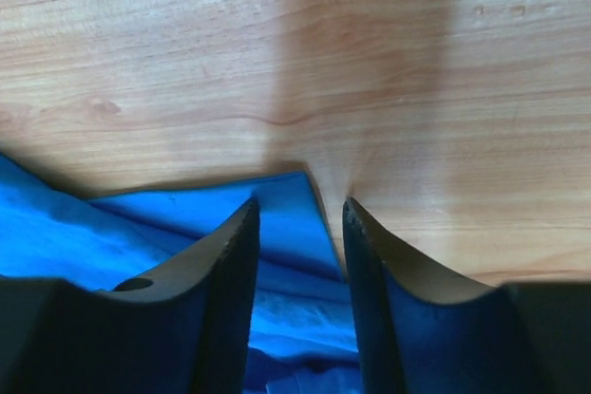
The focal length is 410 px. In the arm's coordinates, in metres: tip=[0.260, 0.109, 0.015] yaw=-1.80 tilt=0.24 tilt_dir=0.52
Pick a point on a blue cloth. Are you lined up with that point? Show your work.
Blue cloth: at (33, 229)
Going straight down, the gripper lands at: (302, 208)
Gap right in the image ~ -0.105 m
Gap up in the image ~ -0.014 m
Image right, in the arm's axes = (cos(yaw), sin(yaw)) = (cos(-1.80), sin(-1.80)) = (-0.227, -0.974)
Image up, in the arm's axes = (-sin(yaw), cos(yaw)) = (0.974, -0.227)
Move = gap right * image right + gap up * image up = -0.105 * (-0.227, -0.974) + (-0.014) * (0.974, -0.227) = (0.010, 0.105) m
Target = tip + move = (0.260, 0.109) + (0.010, 0.105) = (0.270, 0.214) m
Length of the move = sqrt(0.010**2 + 0.105**2) = 0.105 m
Lined up (within 0.02 m)? 0.105 >= 0.02, so no
